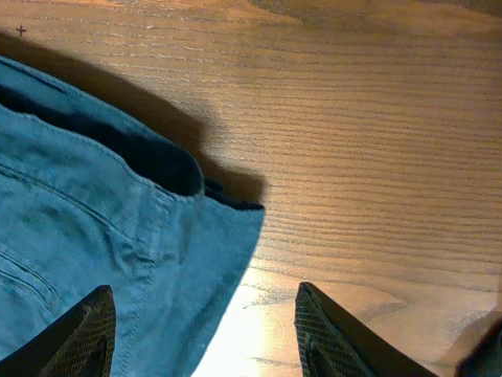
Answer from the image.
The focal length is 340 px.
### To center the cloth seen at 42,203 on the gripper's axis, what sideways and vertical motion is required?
Left 4.2 inches, then down 1.2 inches

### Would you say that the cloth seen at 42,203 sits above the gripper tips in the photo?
Yes

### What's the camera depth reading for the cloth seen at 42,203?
8.7 inches

